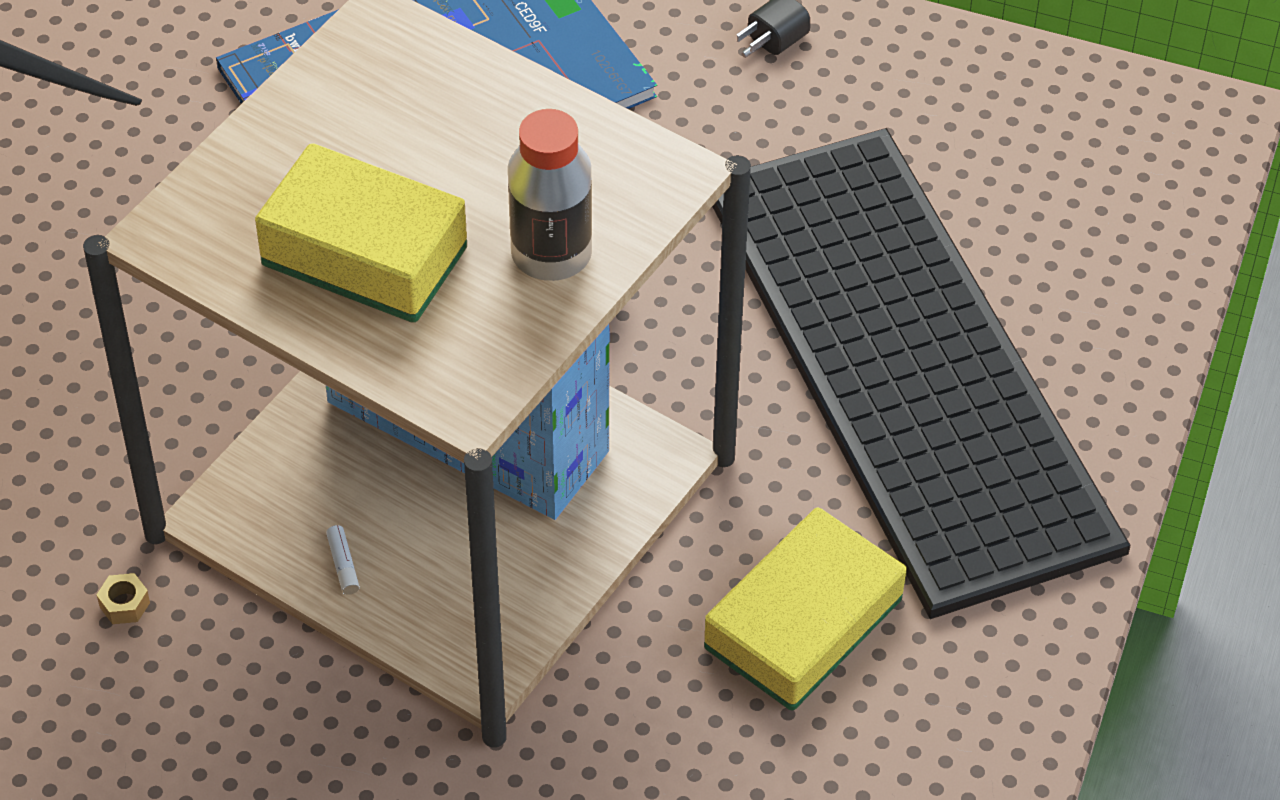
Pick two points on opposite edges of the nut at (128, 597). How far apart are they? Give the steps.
Physical size ~ 2.9 cm
Edge pixels: (98, 601), (148, 596)
Size in the image = sqrt((148 - 98)**2 + (601 - 596)**2) = 50 px
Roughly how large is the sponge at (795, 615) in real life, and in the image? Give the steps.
Physical size ~ 11.0 cm
Edge pixels: (740, 673), (868, 541)
Size in the image = sqrt((868 - 740)**2 + (673 - 541)**2) = 184 px
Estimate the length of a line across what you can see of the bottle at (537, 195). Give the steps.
Physical size ~ 4.2 cm
Edge pixels: (508, 195), (591, 195)
Size in the image = 591 - 508 = 83 px
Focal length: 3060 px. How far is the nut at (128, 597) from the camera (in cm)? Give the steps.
Distance = focal length * physical size / size in the image = 3060 * 2.9 / 50 = 177.5 cm
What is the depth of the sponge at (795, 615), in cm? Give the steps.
Distance = focal length * physical size / size in the image = 3060 * 11.0 / 184 = 182.9 cm
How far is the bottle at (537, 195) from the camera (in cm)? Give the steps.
Distance = focal length * physical size / size in the image = 3060 * 4.2 / 83 = 154.8 cm
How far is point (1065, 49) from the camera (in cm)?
208.1
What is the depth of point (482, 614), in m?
1.64
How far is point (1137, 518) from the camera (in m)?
1.84
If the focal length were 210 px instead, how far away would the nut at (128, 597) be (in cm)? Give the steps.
Distance = focal length * physical size / size in the image = 210 * 2.9 / 50 = 12.2 cm
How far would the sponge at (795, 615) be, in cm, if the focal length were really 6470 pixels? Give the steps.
Distance = focal length * physical size / size in the image = 6470 * 11.0 / 184 = 386.8 cm
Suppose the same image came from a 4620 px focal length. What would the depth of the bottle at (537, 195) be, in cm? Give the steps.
Distance = focal length * physical size / size in the image = 4620 * 4.2 / 83 = 233.8 cm
